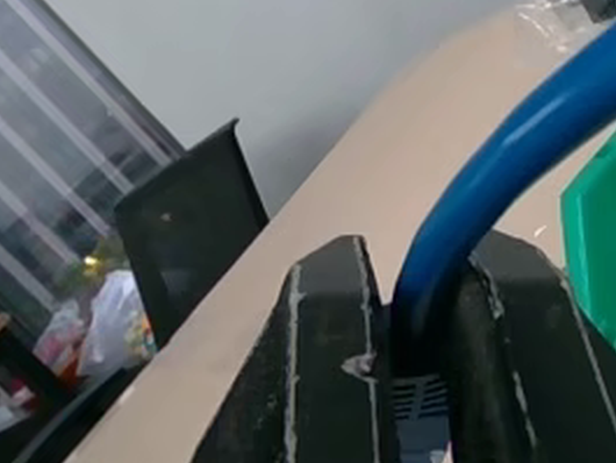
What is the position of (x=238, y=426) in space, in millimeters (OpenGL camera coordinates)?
(-5, -14, -69)

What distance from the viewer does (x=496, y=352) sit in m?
0.071

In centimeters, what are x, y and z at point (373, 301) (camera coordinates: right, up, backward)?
(0.6, -0.6, -7.9)

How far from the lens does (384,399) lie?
2.70 inches

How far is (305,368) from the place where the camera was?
0.070 metres

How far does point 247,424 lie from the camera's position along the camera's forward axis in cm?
6.9

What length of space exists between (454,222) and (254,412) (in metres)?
0.021

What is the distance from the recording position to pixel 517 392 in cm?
6.7

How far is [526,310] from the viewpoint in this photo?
7.5cm

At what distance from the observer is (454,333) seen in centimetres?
8.0

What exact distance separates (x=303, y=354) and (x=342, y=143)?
72.9 centimetres

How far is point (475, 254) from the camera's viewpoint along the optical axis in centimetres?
8.2

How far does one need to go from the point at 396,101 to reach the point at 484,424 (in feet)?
2.364

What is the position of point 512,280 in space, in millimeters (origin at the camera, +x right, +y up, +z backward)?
(18, -4, -79)

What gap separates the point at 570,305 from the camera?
7.7 centimetres
